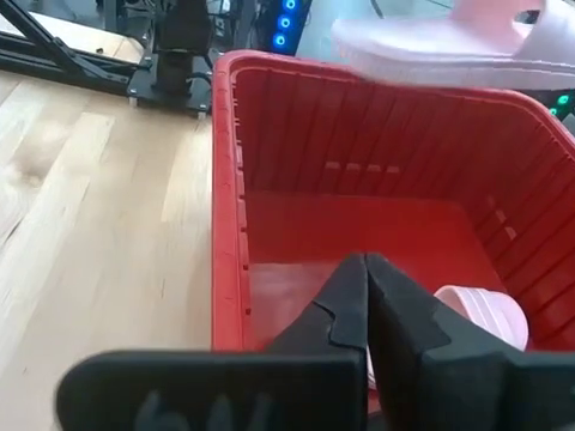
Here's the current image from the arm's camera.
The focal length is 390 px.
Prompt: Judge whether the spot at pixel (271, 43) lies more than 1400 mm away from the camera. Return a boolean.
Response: true

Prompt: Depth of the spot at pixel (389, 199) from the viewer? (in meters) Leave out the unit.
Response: 0.637

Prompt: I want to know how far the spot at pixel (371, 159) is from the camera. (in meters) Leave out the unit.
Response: 0.579

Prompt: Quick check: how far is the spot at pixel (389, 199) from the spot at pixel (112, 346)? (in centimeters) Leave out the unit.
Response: 44.5

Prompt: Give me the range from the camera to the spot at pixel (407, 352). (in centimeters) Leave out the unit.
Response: 6.3

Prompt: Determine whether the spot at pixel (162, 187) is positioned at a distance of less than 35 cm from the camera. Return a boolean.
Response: false

